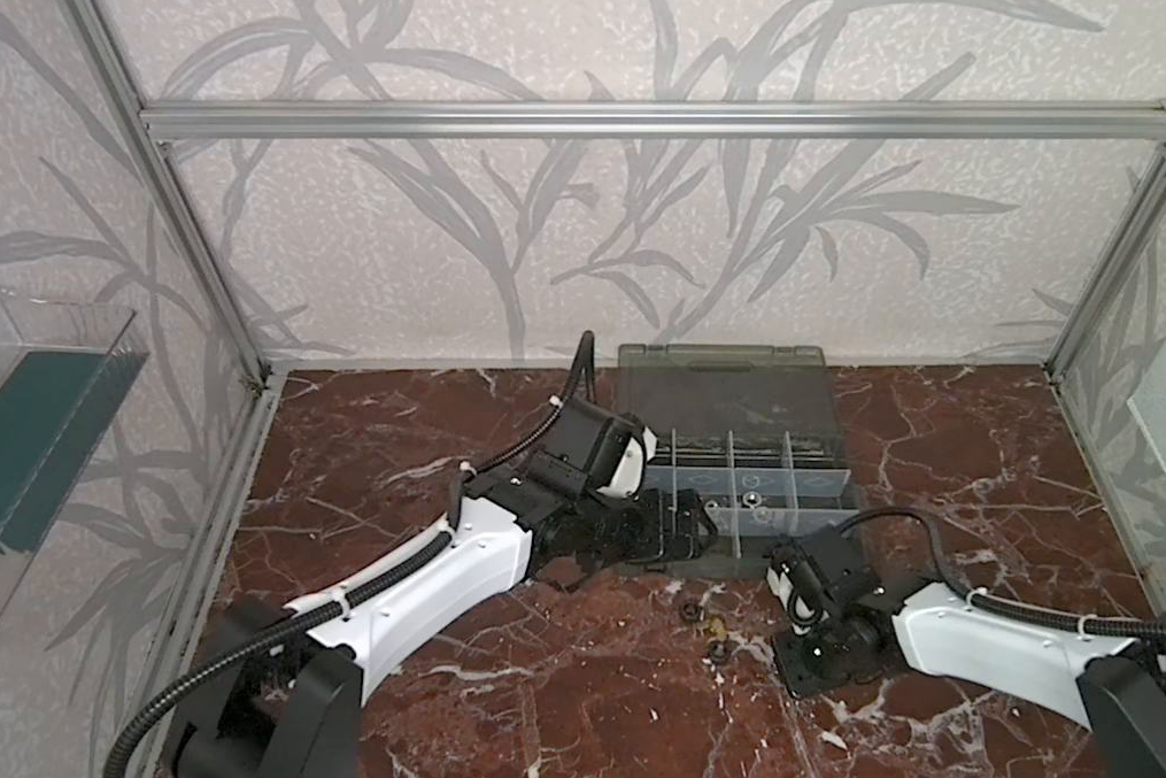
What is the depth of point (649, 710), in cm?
91.3
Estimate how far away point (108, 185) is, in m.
0.94
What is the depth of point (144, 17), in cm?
89.0
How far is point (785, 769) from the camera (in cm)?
87.5
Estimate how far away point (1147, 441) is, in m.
0.90
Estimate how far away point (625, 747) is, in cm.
88.7
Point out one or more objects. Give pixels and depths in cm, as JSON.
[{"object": "aluminium frame post", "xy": [1113, 263], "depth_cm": 111.4}, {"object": "aluminium back crossbar", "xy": [1112, 121], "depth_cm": 96.9}]
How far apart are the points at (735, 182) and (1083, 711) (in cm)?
75.6
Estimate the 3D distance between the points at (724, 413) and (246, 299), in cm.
69.2
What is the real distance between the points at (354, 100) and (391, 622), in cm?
69.4
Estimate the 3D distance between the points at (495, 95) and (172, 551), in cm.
69.2
